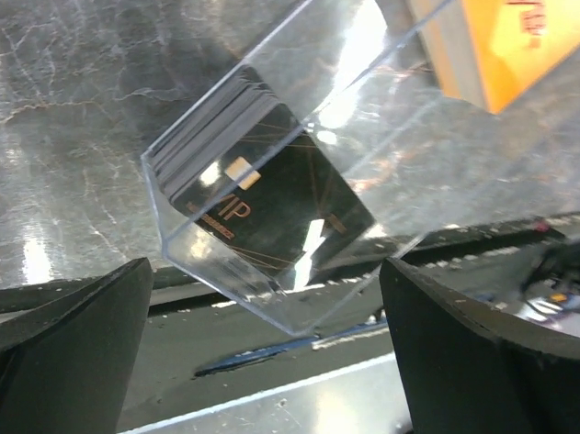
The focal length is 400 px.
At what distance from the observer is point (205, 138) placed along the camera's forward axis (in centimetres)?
14.9

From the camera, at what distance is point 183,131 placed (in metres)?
0.162

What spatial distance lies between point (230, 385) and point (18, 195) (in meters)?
0.209

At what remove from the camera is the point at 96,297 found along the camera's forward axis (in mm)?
101

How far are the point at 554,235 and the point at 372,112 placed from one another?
30.0 cm

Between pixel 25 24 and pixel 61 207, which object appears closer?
pixel 25 24

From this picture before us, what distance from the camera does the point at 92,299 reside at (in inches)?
3.93

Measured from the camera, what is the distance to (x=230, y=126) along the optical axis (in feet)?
0.474

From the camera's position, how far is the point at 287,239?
173 mm

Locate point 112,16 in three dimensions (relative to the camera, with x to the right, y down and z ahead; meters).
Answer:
(-0.062, -0.071, 0.136)

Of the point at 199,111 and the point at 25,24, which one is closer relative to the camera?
the point at 25,24

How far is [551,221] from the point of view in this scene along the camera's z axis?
0.394 meters

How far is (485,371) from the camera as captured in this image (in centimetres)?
8.0

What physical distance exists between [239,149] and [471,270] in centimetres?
29.6

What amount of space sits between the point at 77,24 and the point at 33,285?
0.124m

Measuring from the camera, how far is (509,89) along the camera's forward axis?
185 mm

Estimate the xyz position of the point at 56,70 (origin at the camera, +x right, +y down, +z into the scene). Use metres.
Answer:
(-0.084, -0.053, 0.138)

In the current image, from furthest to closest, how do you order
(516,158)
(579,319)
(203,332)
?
(579,319), (516,158), (203,332)

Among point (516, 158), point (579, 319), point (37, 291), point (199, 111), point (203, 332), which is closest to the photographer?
point (199, 111)

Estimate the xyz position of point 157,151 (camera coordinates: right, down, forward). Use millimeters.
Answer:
(-56, -28, 167)

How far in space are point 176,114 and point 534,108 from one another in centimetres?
23.1

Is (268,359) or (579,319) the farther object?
(579,319)

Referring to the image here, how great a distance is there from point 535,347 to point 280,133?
99 mm
